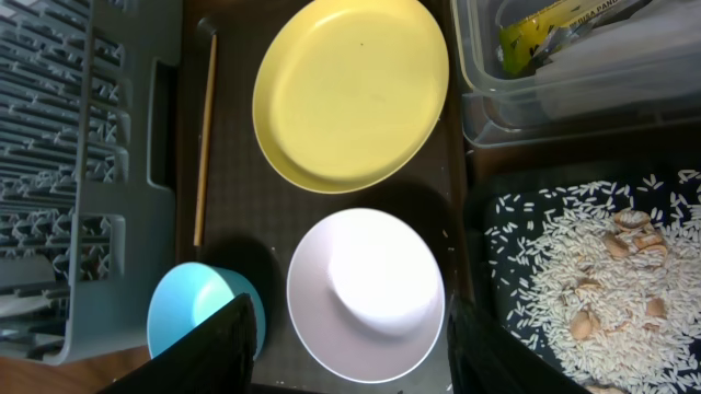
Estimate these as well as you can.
How close are the fingertips to the brown tray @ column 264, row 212, distance-wise? Tell me briefly. Approximately 26.8 centimeters.
hand lined up w/ the round yellow plate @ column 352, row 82 to within 2 centimeters? no
Along the approach direction, how far is the round yellow plate past the fingertips? Tell me briefly. 26.2 centimeters more.
gripper pushed 30 centimeters where it points... still short of the light blue bowl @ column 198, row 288? no
I need to line up with the light blue bowl. How far sideways? Tell me briefly. 15.1 centimeters left or so.
